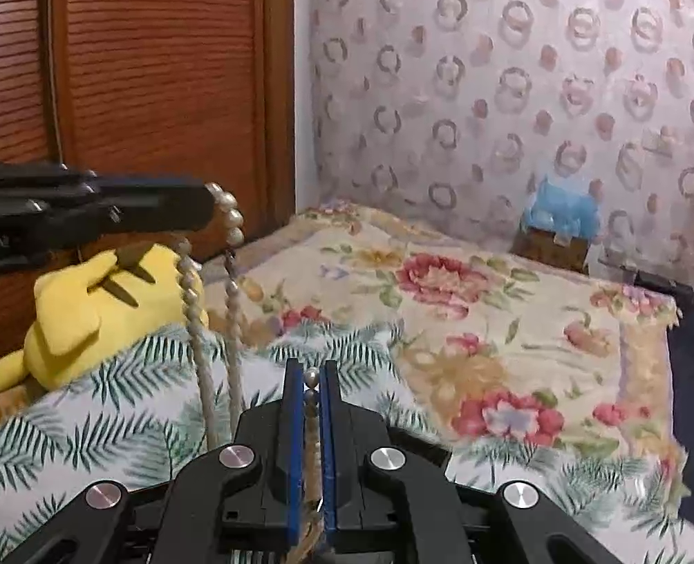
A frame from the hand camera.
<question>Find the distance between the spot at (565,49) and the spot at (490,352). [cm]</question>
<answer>Approximately 149.2 cm.</answer>
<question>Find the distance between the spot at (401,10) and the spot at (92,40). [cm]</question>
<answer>Approximately 157.0 cm.</answer>
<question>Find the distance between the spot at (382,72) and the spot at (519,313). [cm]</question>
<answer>Approximately 147.0 cm.</answer>
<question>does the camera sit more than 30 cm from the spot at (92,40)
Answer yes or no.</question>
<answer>Yes.</answer>
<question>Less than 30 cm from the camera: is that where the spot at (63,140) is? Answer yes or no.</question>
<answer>No.</answer>
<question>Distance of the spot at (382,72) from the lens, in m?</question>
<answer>Approximately 1.968 m.</answer>
